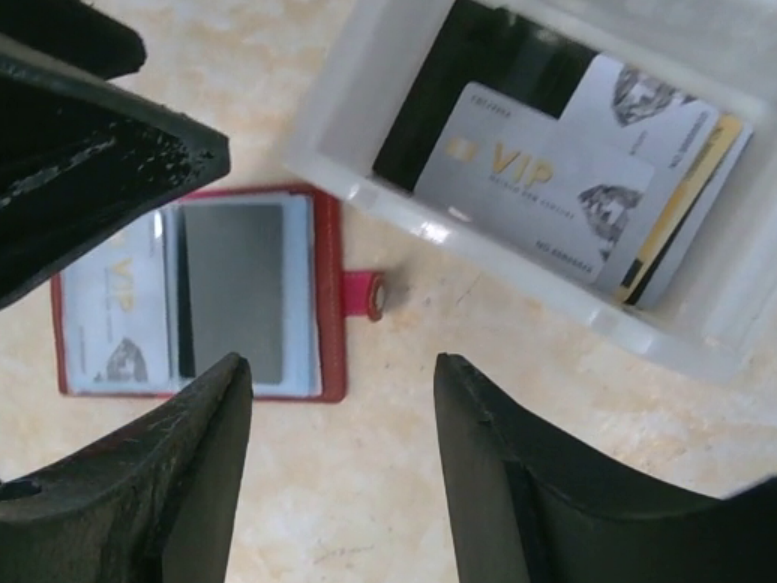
**The card holder near (192, 292) lands on which side, right or left, if the image is flipped top-to-bottom?**
left

**Say the card holder near (192, 292) is blown leftward. Does it drift toward the middle or the edge of the image?**
the edge

